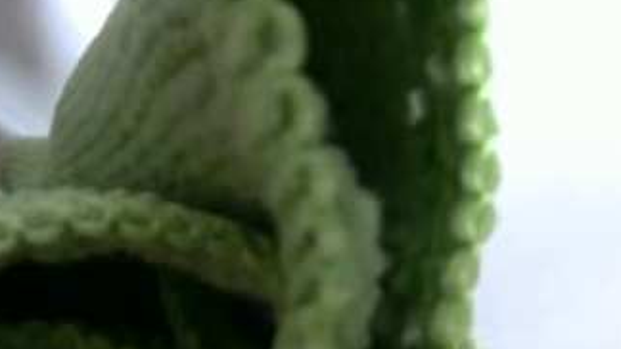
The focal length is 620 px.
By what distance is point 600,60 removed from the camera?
0.261 m

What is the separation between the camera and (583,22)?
0.245 metres

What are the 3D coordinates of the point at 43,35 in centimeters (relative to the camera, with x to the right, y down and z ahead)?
(-11.0, -5.6, 27.2)

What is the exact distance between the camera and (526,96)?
285 millimetres

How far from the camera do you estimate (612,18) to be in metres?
0.242

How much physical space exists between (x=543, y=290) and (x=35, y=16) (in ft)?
1.316

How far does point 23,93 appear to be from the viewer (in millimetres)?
300

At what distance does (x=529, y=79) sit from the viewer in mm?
275

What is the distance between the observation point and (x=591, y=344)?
58.5 cm

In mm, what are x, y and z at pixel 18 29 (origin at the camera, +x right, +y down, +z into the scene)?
(-120, -59, 273)

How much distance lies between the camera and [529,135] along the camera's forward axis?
1.017 ft

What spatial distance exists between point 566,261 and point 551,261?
1.1cm
